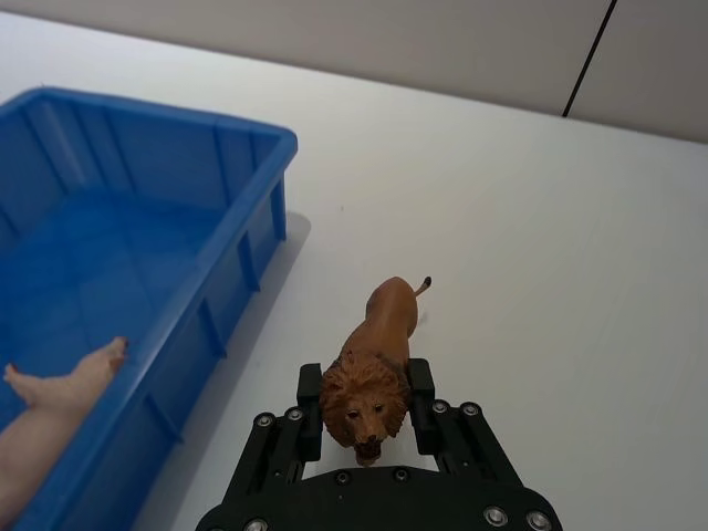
spatial distance point (277, 415) to point (186, 55) (inches)	17.8
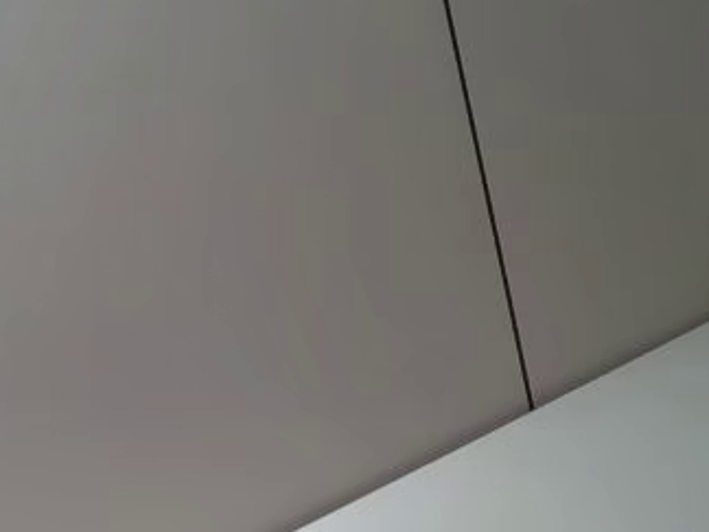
spatial distance point (543, 463) to point (73, 18) (inches)	16.5
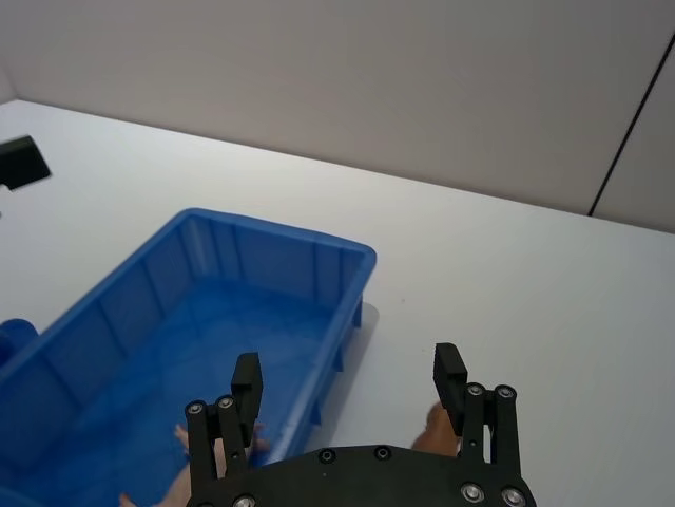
spatial distance point (599, 142) to point (604, 242) (inches)	4.3
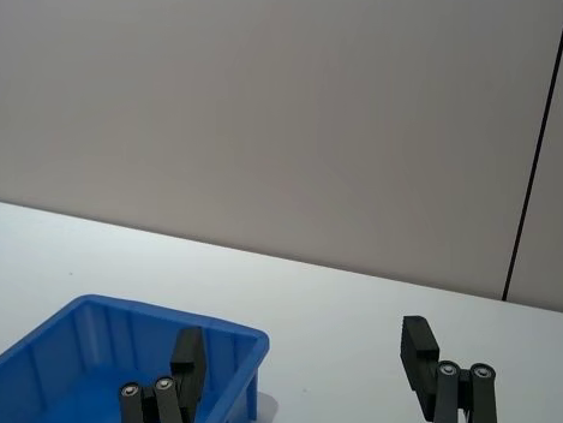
spatial distance point (105, 186) to point (390, 399) (inches)	20.7
